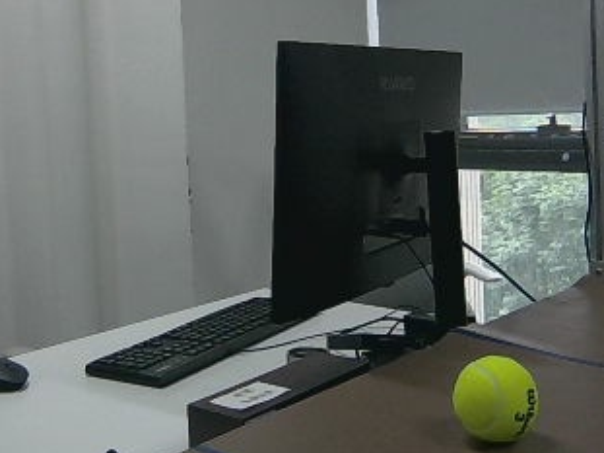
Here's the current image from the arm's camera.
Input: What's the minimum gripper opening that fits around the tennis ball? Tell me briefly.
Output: I'd say 6.5 cm.
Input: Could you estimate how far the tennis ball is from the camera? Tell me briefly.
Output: 71.6 cm.
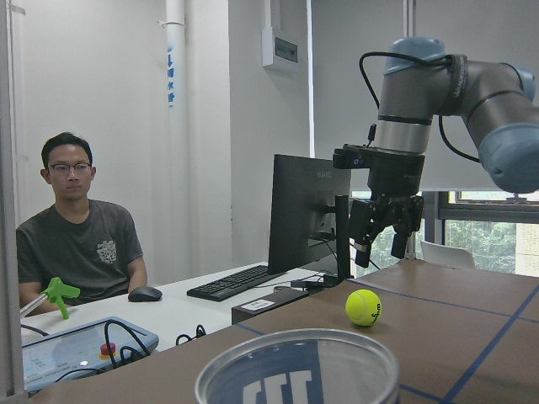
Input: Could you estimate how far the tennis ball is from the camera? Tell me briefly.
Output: 73.4 cm.
